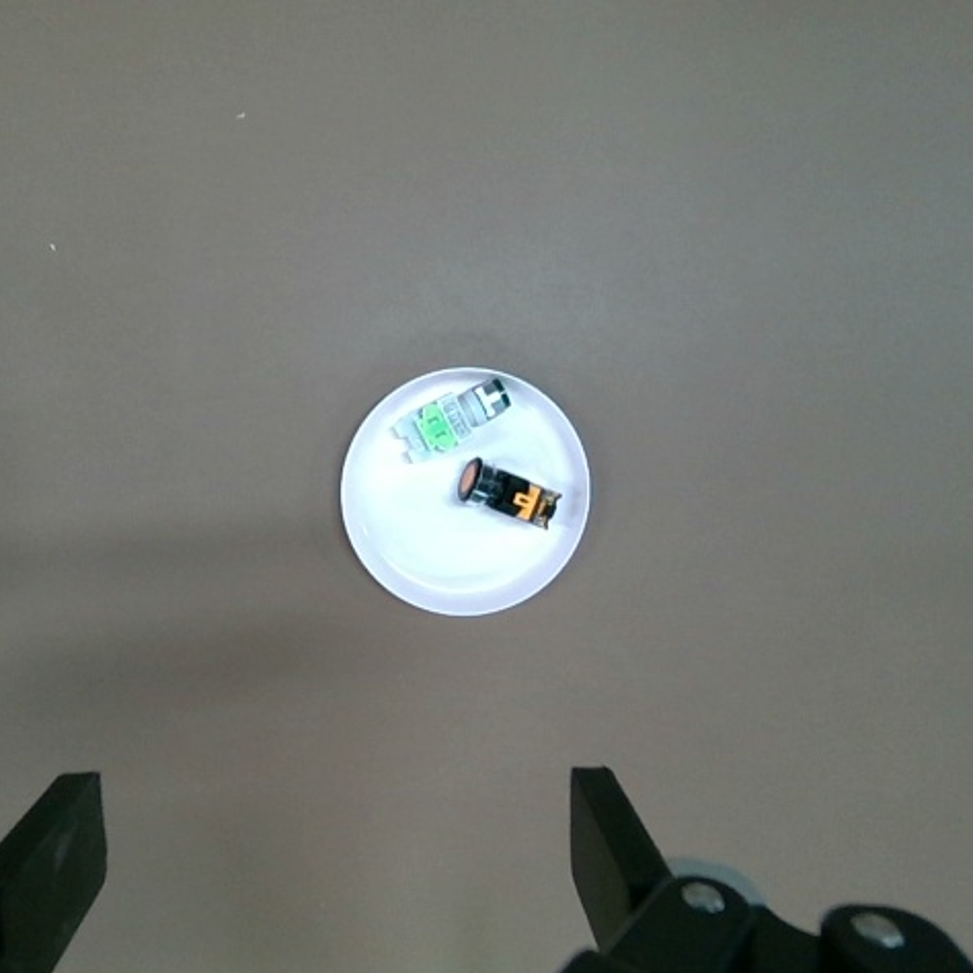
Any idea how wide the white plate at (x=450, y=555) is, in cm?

18.3 cm, roughly.

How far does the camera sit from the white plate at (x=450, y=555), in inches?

23.9 in, roughly.

